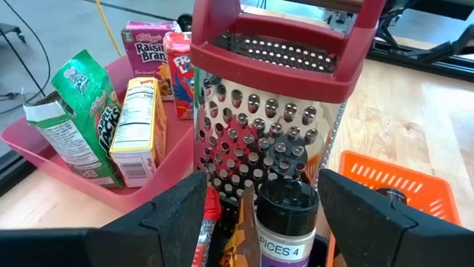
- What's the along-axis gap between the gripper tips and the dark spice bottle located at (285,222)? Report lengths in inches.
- 1.4 in
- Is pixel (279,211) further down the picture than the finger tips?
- yes
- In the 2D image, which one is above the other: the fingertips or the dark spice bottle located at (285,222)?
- the fingertips
